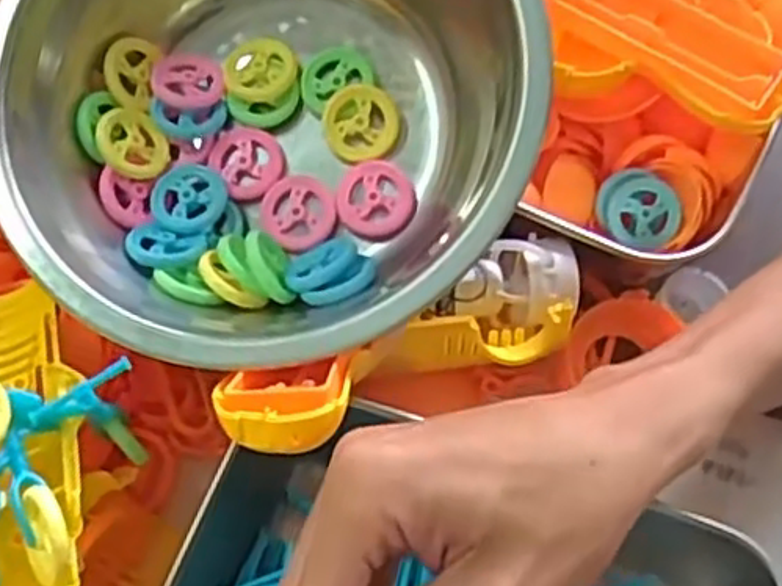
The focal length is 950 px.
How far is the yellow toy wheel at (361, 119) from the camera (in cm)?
37.6
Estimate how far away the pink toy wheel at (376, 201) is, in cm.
37.3
